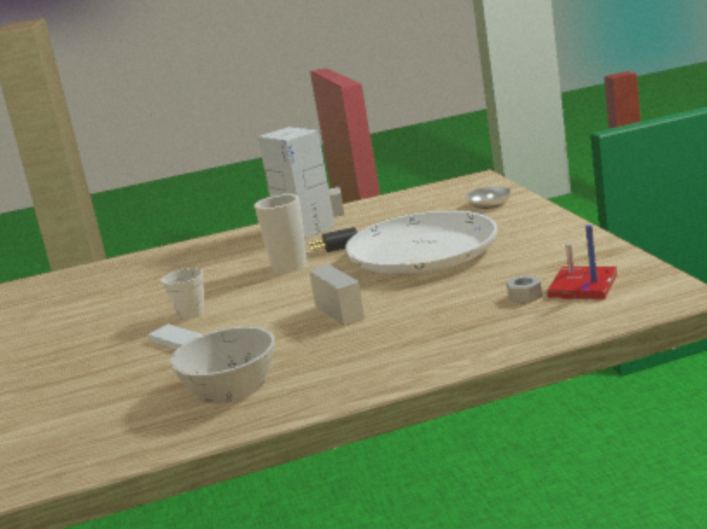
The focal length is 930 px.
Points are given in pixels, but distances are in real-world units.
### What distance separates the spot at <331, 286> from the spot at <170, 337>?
181mm

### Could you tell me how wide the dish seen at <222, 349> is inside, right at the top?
92mm

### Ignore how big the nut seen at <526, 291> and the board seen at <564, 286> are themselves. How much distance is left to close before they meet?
6mm

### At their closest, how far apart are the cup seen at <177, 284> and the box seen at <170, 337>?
26mm

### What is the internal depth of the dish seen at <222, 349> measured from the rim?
35mm

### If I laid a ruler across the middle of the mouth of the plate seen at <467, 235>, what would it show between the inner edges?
178mm

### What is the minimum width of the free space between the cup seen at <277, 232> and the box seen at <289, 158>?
75mm

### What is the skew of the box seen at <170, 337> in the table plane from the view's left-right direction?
44 degrees

